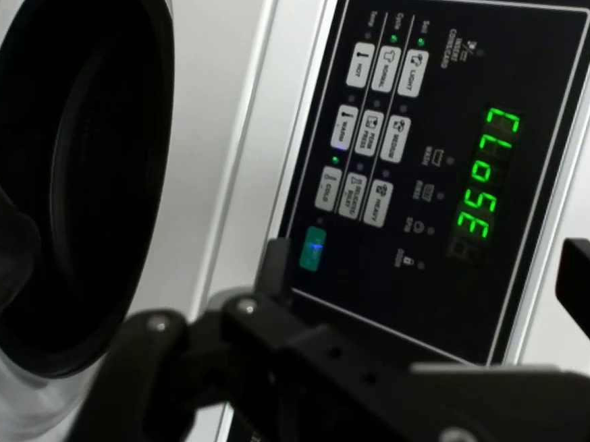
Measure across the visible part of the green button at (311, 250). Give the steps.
Actual size ≈ 2.5 cm
Edges: (306, 270), (318, 227)
Size in pixels = sqrt((318 - 306)^2 + (270 - 227)^2) = 45 px
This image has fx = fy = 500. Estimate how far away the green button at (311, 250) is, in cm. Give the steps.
Distance = focal length * actual size / size in pixels = 500 * 2.5 / 45 = 27.8 cm
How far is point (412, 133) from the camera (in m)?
0.250
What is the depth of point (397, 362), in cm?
24.7
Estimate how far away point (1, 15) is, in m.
0.571
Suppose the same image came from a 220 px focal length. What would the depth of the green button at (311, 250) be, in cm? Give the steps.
Distance = focal length * actual size / size in pixels = 220 * 2.5 / 45 = 12.2 cm
